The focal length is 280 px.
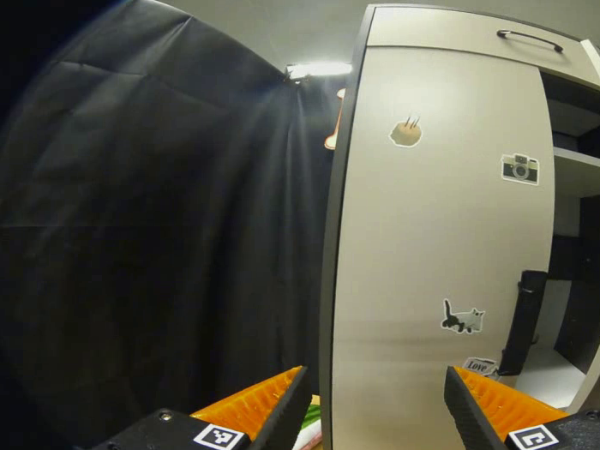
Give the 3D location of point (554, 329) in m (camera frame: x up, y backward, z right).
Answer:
(-0.278, -0.392, 0.585)

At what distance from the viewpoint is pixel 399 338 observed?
27.1cm

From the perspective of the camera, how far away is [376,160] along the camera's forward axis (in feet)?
0.964

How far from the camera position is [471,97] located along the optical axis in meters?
0.257

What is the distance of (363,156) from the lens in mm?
300

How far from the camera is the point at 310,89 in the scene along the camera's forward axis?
103.8 centimetres

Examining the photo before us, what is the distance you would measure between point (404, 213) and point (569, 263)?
51.6cm

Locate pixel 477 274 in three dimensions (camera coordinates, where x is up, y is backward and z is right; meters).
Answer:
(-0.059, -0.243, 0.187)

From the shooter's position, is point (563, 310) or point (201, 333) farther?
point (201, 333)

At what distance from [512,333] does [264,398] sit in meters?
0.251

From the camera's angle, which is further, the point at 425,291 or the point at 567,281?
the point at 567,281

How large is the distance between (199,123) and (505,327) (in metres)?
0.784

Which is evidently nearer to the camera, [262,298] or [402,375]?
[402,375]

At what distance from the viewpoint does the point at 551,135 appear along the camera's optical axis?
214 millimetres

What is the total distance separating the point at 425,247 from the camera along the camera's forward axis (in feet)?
0.878

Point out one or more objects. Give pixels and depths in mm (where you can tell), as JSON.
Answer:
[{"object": "shoe cabinet", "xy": [448, 24]}, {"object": "white shelf", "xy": [586, 173], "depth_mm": 249}]

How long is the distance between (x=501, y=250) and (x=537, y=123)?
0.643 ft

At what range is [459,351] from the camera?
0.798ft
